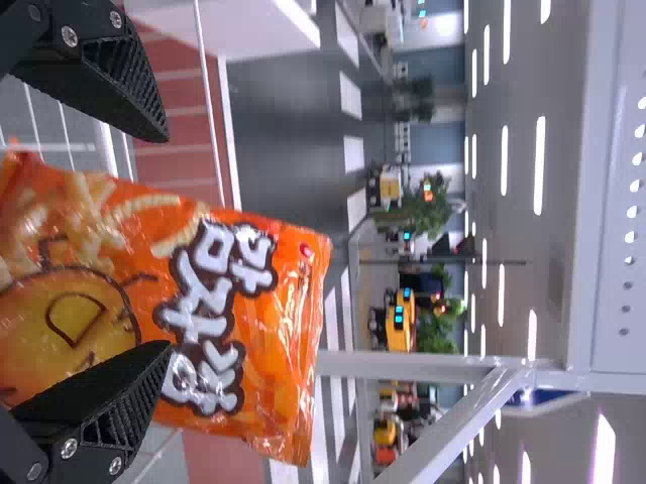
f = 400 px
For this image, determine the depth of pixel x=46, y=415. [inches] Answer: About 4.1 in
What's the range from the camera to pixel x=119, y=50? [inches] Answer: About 4.6 in
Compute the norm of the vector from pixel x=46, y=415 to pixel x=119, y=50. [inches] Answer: About 4.1 in
